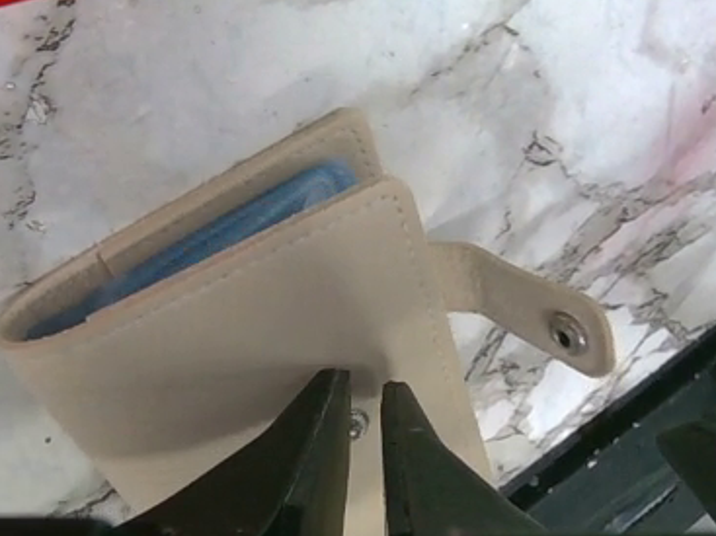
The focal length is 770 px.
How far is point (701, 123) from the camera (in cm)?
23.1
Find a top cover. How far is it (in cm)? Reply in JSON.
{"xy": [231, 338], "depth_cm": 13.7}
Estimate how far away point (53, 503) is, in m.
0.159
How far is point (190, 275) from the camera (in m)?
0.130
